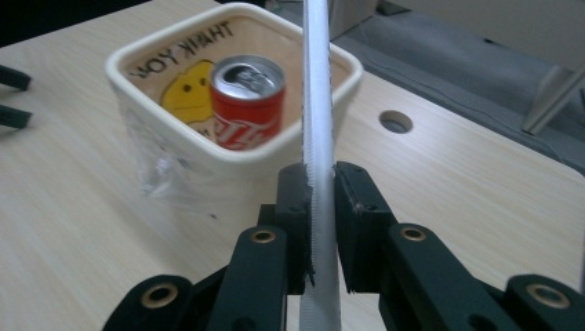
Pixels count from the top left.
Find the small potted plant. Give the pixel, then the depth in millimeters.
Not in view.

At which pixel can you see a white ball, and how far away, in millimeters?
Not in the image.

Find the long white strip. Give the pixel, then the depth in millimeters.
column 318, row 104, 107 mm

